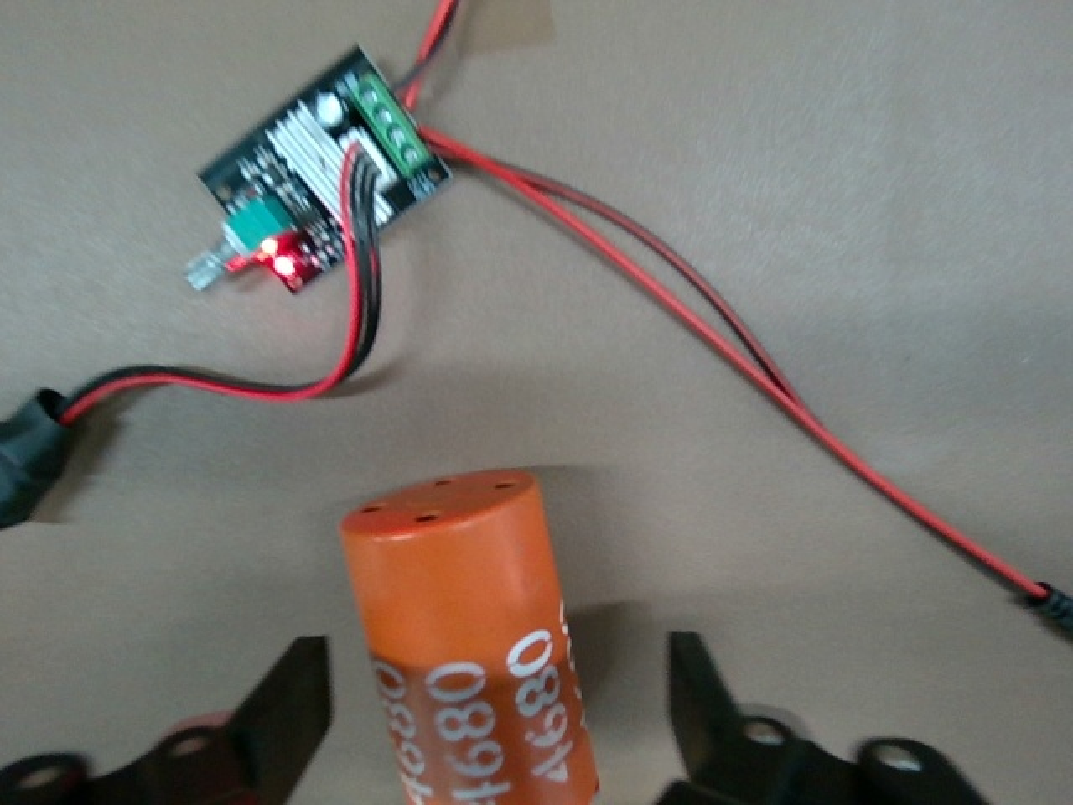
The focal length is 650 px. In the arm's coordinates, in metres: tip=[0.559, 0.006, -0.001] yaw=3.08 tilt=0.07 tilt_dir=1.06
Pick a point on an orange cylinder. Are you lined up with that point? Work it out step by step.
Orange cylinder: pixel (480, 646)
Going straight down, the gripper lands at: (500, 655)
Error right in the image: about -0.001 m
Error up in the image: about 0.019 m
Image right, in the arm's axes = (cos(yaw), sin(yaw)) = (cos(3.08), sin(3.08)) = (-0.998, 0.062)
Image up, in the arm's axes = (-sin(yaw), cos(yaw)) = (-0.062, -0.998)
Move = error right * image right + error up * image up = -0.001 * (-0.998, 0.062) + 0.019 * (-0.062, -0.998) = (0.000, -0.019) m
Goal = tip + move = (0.559, 0.006) + (0.000, -0.019) = (0.559, -0.013) m
Distance to move = sqrt(0.000^2 + (-0.019)^2) = 0.019 m
Lined up (within 0.02 m)? 0.019 < 0.02, so yes
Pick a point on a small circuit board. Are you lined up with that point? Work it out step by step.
Small circuit board: pixel (327, 168)
Going straight down, the gripper lands at: (500, 655)
Error right in the image: about -0.036 m
Error up in the image: about 0.119 m
Image right, in the arm's axes = (cos(yaw), sin(yaw)) = (cos(3.08), sin(3.08)) = (-0.998, 0.062)
Image up, in the arm's axes = (-sin(yaw), cos(yaw)) = (-0.062, -0.998)
Move = error right * image right + error up * image up = -0.036 * (-0.998, 0.062) + 0.119 * (-0.062, -0.998) = (0.029, -0.121) m
Goal = tip + move = (0.559, 0.006) + (0.029, -0.121) = (0.588, -0.115) m
Distance to move = sqrt(0.029^2 + (-0.121)^2) = 0.124 m
Lined up (within 0.02 m)? 0.124 >= 0.02, so no
